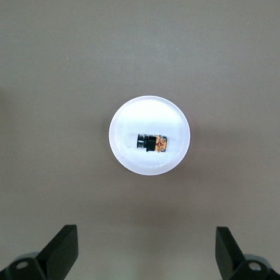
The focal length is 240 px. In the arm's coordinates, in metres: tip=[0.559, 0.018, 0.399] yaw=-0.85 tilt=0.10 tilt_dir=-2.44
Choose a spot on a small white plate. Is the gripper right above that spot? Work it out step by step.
Small white plate: pixel (127, 157)
Spot straight below the gripper: (158, 137)
Error right in the picture ≈ -0.075 m
Error up in the picture ≈ -0.052 m
Picture right, in the arm's axes = (cos(yaw), sin(yaw)) = (cos(-0.85), sin(-0.85)) = (0.660, -0.751)
Picture up, in the arm's axes = (-sin(yaw), cos(yaw)) = (0.751, 0.660)
Move = error right × picture right + error up × picture up = -0.075 × (0.660, -0.751) + (-0.052) × (0.751, 0.660) = (-0.089, 0.022) m
New position = tip + move = (0.559, 0.018) + (-0.089, 0.022) = (0.470, 0.040) m
Distance to move = √((-0.089)² + 0.022²) = 0.092 m
Lined up (within 0.02 m)? 0.092 ≥ 0.02, so no
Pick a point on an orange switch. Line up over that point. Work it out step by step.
Orange switch: pixel (151, 142)
Spot straight below the gripper: (158, 137)
Error right in the picture ≈ -0.015 m
Error up in the picture ≈ -0.011 m
Picture right, in the arm's axes = (cos(yaw), sin(yaw)) = (cos(-0.85), sin(-0.85)) = (0.660, -0.751)
Picture up, in the arm's axes = (-sin(yaw), cos(yaw)) = (0.751, 0.660)
Move = error right × picture right + error up × picture up = -0.015 × (0.660, -0.751) + (-0.011) × (0.751, 0.660) = (-0.018, 0.004) m
New position = tip + move = (0.559, 0.018) + (-0.018, 0.004) = (0.541, 0.022) m
Distance to move = √((-0.018)² + 0.004²) = 0.018 m
Lined up before the move (within 0.02 m)? 0.018 < 0.02, so yes
